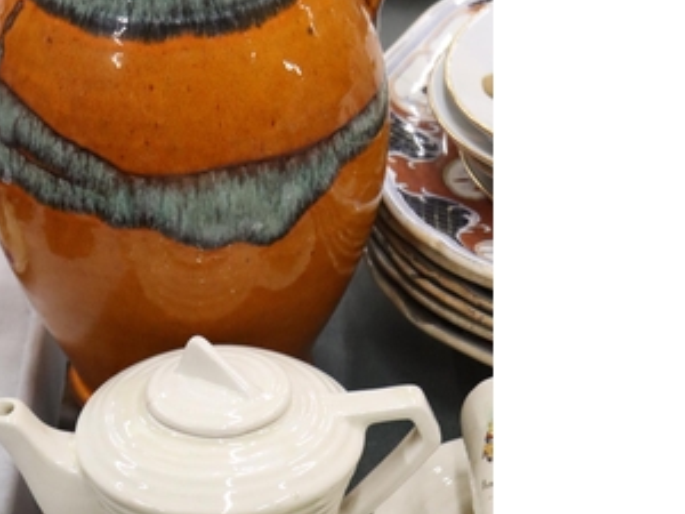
Operator: What's the depth to the white teapot located at (x=211, y=464) (cm)? Number only.
Robot: 87.2
Operator: Compute the depth of the ceramic pitcher located at (x=195, y=42) in camera coordinates. Answer in cm. Number only.
Robot: 92.5
Operator: Estimate depth: pixel (x=163, y=33). Answer in cm. Number only.
Robot: 92.5
Operator: Range to pixel (x=115, y=419) (cm)? Number only.
Robot: 90.2
Operator: How far is it from the white teapot located at (x=211, y=464) over to pixel (x=35, y=94) (cm)? Number only.
Robot: 17.6
Operator: the depth at pixel (x=35, y=94) (cm)? Number only.
Robot: 94.7
